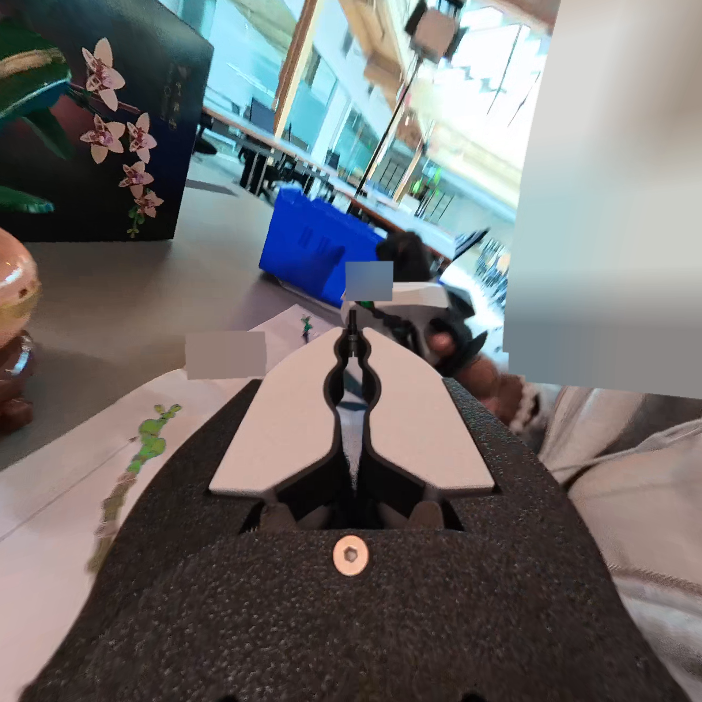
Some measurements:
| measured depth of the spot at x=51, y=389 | 15.3 cm. |
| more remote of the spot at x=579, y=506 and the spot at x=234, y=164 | The spot at x=234, y=164. |
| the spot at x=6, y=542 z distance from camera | 10.5 cm. |
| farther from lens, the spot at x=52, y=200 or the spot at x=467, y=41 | The spot at x=467, y=41. |
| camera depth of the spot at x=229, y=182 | 76.6 cm. |
